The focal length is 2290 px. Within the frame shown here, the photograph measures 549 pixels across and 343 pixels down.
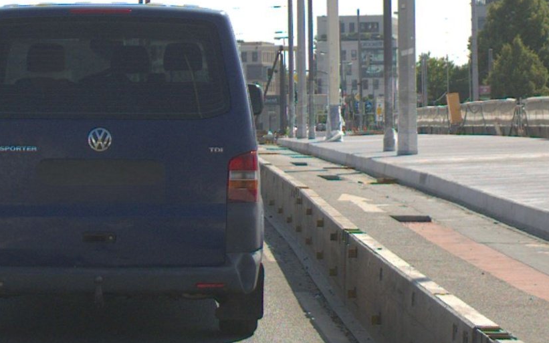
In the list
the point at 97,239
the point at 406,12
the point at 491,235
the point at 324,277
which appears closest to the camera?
the point at 97,239

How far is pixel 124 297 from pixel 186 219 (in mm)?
537

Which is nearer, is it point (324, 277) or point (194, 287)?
point (194, 287)

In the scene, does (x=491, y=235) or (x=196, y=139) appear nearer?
(x=196, y=139)

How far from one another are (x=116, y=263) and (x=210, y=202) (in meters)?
0.60

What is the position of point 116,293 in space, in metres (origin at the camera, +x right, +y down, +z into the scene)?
(-0.84, 0.65, 12.15)

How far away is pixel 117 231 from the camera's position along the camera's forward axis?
12297 millimetres

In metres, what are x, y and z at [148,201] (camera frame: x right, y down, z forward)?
(-0.68, 0.16, 12.30)

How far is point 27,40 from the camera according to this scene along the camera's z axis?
40.4 feet

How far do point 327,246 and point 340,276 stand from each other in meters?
1.25

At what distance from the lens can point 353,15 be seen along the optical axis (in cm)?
6503

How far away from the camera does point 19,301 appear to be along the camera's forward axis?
12.2 meters

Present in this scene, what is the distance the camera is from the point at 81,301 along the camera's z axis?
12280 mm

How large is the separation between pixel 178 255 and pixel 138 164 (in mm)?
537

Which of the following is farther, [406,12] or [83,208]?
[406,12]

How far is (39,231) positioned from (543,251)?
32.6 feet

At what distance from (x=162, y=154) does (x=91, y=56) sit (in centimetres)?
65

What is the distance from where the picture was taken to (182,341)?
13.1 meters

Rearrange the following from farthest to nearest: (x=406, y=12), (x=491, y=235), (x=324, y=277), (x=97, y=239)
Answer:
1. (x=406, y=12)
2. (x=491, y=235)
3. (x=324, y=277)
4. (x=97, y=239)

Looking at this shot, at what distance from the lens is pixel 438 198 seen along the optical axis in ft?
99.8

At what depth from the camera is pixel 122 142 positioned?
1229 cm

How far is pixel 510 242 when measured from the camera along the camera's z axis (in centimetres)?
2238

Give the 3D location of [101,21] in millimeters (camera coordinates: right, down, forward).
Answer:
(-941, -810, 12444)
